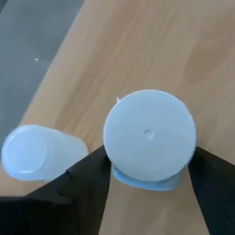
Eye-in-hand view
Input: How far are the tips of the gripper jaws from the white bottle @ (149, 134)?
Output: About 3 centimeters
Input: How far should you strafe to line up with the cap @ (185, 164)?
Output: Right by 1 centimeter
